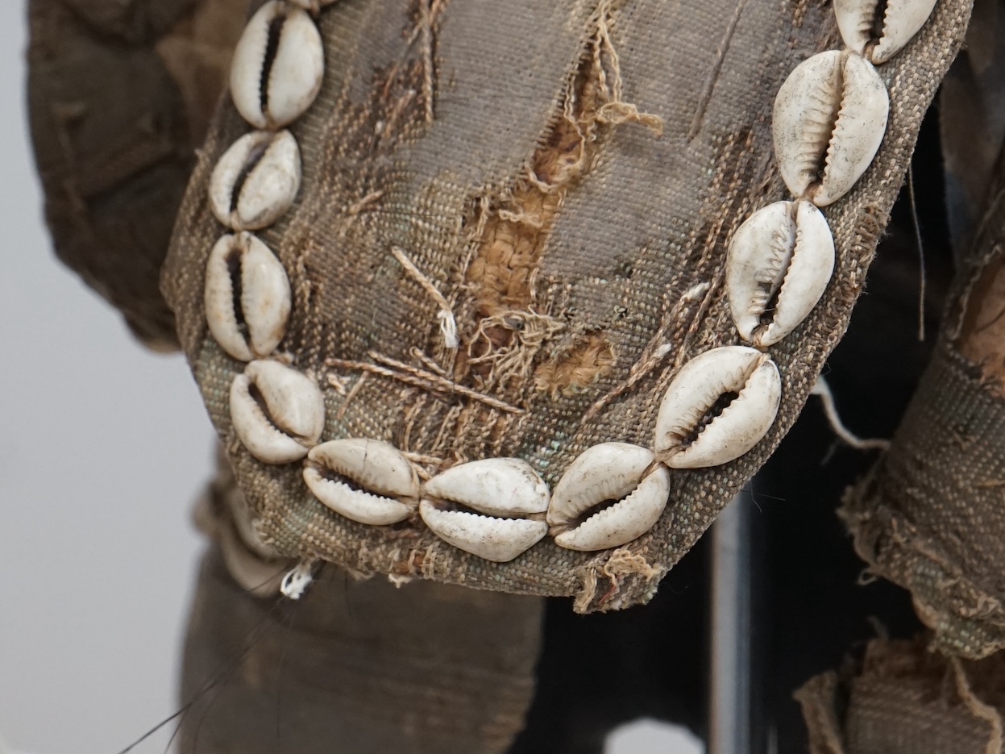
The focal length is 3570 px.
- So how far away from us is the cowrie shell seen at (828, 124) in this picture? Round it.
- Depth: 0.40 m.
